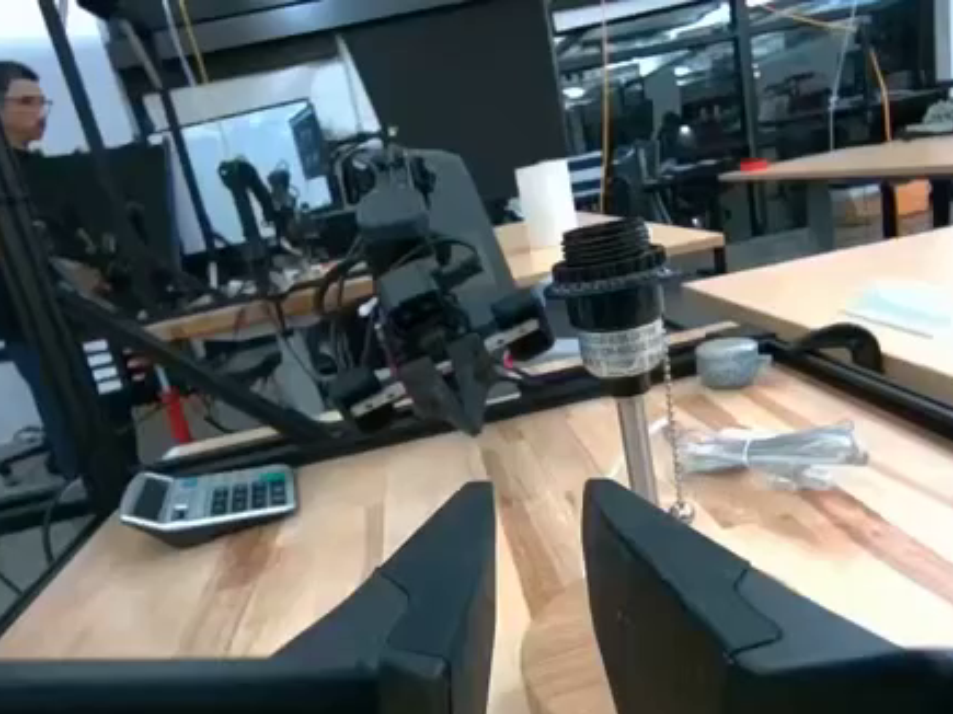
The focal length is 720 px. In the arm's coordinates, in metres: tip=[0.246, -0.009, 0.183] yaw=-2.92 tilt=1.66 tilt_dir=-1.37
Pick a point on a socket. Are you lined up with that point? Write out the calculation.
Socket: pixel (610, 298)
Going straight down, the gripper lands: below the image
Offset right in the image ≈ 0.035 m
Offset up in the image ≈ 0.170 m
Image right, in the arm's axes = (cos(yaw), sin(yaw)) = (cos(-2.92), sin(-2.92)) = (-0.976, -0.220)
Image up, in the arm's axes = (-sin(yaw), cos(yaw)) = (0.220, -0.976)
Move = offset right * image right + offset up * image up = 0.035 * (-0.976, -0.220) + 0.170 * (0.220, -0.976) = (0.003, -0.174) m
Target = tip + move = (0.246, -0.009) + (0.003, -0.174) = (0.249, -0.183) m
Length of the move = sqrt(0.003^2 + (-0.174)^2) = 0.174 m
Lined up (within 0.02 m)? 0.174 >= 0.02, so no
